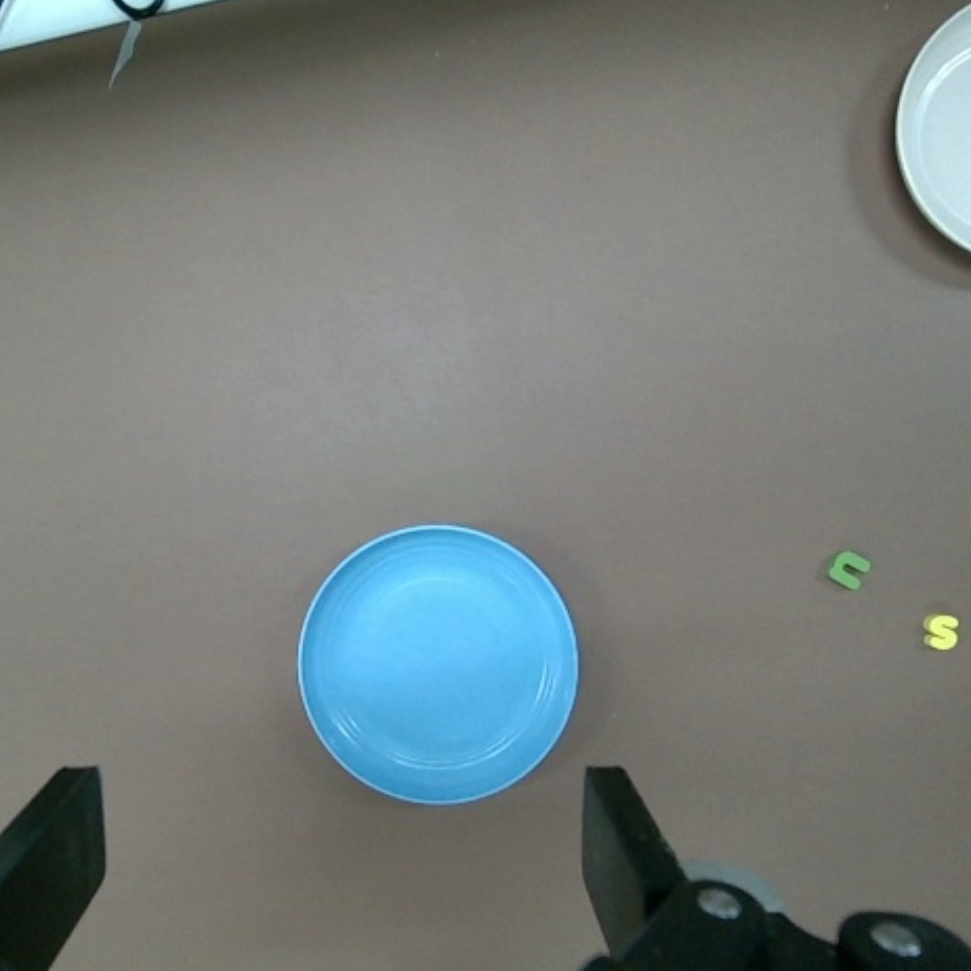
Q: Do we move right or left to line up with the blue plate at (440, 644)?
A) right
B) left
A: A
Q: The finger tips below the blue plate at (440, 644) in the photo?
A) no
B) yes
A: B
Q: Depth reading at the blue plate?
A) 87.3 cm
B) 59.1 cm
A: B
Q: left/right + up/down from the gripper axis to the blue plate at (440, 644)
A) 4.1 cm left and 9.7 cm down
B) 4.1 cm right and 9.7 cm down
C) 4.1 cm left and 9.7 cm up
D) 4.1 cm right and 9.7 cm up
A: B
